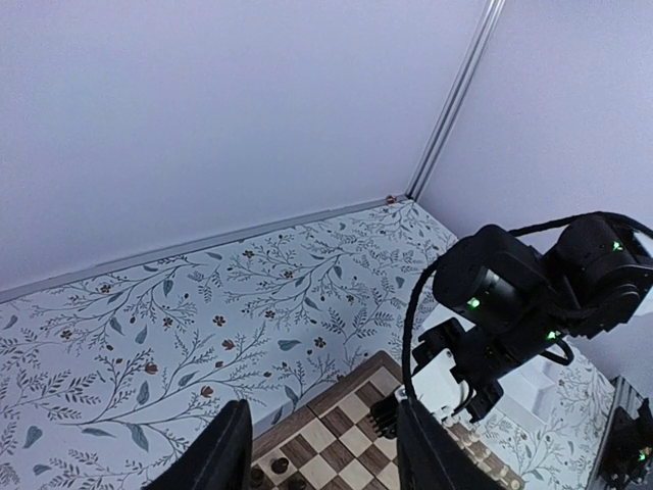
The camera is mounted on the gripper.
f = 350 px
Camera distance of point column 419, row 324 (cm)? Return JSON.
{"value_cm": 54.9}
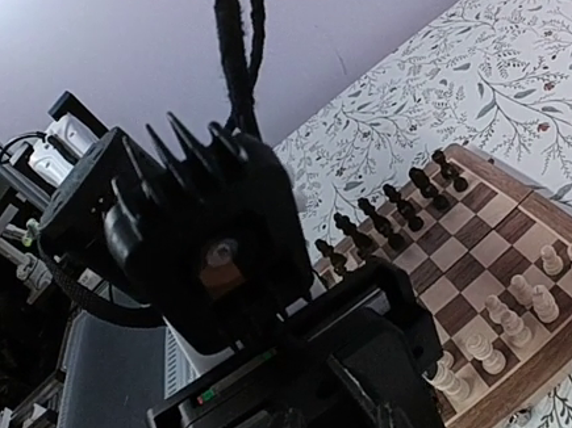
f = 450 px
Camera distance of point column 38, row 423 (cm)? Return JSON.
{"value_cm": 79.5}
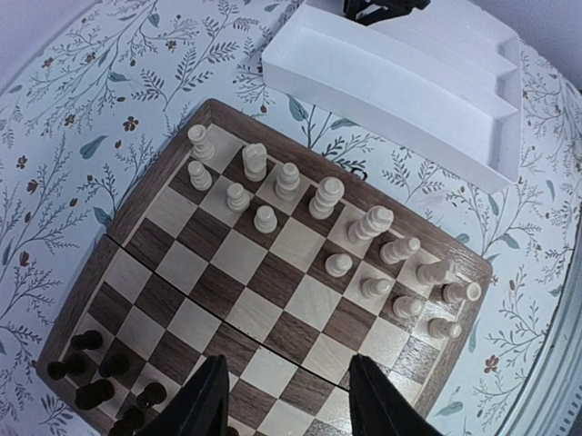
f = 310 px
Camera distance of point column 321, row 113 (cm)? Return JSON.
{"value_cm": 27.8}
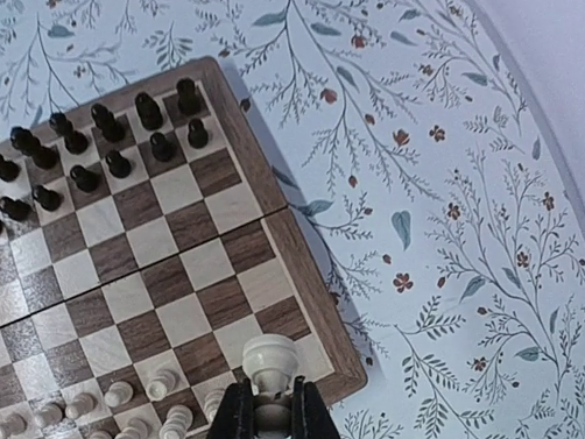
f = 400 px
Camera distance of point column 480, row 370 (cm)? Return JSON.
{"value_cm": 30.8}
